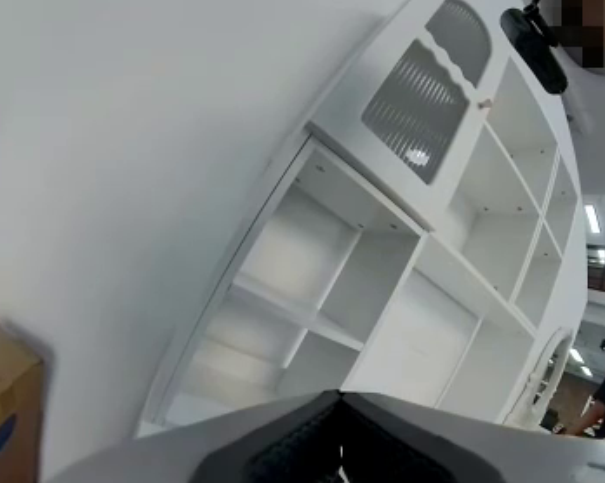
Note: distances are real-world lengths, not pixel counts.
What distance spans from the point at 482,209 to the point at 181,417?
3.277ft

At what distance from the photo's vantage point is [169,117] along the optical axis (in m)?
0.53

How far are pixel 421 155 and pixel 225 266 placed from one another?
37.0 cm

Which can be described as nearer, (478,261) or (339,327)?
(339,327)

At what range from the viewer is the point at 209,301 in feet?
1.14

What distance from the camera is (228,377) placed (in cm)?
55.5

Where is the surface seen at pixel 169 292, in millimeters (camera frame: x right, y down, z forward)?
(-297, 109, 555)

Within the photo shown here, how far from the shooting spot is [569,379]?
148.65 inches

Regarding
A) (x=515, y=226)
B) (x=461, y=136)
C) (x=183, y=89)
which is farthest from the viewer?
(x=515, y=226)

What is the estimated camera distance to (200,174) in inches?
22.16

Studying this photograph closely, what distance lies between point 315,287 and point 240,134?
1.306ft

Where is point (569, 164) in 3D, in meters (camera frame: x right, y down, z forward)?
(1.660, -0.546, 1.131)

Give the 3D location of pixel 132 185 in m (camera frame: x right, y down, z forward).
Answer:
(-0.362, -0.123, 0.522)

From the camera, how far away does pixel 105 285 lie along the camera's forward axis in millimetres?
513

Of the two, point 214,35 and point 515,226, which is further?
point 515,226

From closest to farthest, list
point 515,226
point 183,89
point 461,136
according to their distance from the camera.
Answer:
1. point 461,136
2. point 183,89
3. point 515,226

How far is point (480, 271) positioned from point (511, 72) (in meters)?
0.63

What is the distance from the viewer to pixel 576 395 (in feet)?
11.38

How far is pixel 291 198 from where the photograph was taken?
60.6 cm

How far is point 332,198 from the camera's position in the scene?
0.54 m

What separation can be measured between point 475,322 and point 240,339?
88.5 cm

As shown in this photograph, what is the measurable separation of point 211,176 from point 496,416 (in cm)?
111.8

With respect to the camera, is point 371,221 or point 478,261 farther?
point 478,261
